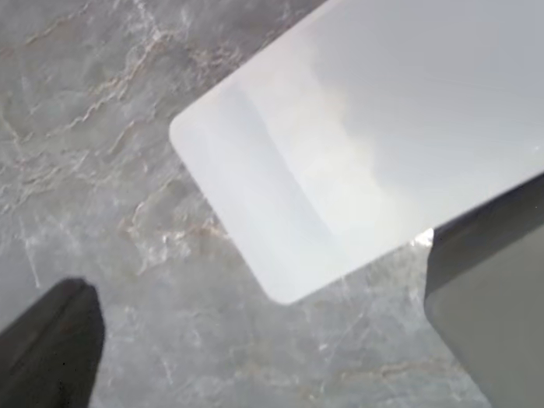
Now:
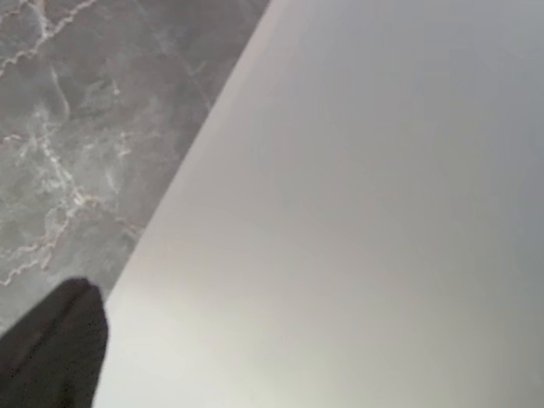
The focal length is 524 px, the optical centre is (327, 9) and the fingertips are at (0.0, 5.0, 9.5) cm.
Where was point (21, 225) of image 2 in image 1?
[105, 64]
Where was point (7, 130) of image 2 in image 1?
out of view
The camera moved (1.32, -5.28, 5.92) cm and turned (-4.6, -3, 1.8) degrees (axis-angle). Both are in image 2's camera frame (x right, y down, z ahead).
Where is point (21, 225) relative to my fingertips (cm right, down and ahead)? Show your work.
Same point in image 1: (105, 64)
Lens distortion: small
Without the rotation = (105, 64) rotated by (4.6, 3, -1.8) degrees = (139, 27)
Parallax in y = 27 − 225 = -198 px
Pixels from centre = 27 − 9 = 18 px
Depth = (focal length × move down − pixels from centre × move ahead) ÷ parallax = (524 × (-5.28) − 18 × 5.92) ÷ (-198) = (-2766.72 − 106.56) ÷ (-198) = -2873.28 ÷ (-198) = 14.5 cm
Right of the camera ≈ -8.5 cm
Down from the camera ≈ 5.6 cm
Offset = (right, down, depth) − fingertips = (-8.5, 5.6, 14.5) − (0.0, 5.0, 9.5) = (-8.5, 0.6, 5.0) cm
Between the fingers? no
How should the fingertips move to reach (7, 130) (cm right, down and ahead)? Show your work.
Same point in image 1: out of view, so can't triangulate
Depth by eye ≈ 14.3 cm
Right of the camera ≈ -8.8 cm
Down from the camera ≈ 3.1 cm
Offset = (right, down, depth) − fingertips = (-8.8, 3.1, 14.3) − (0.0, 5.0, 9.5) = (-8.8, -1.9, 4.8) cm
Between the fingers? no
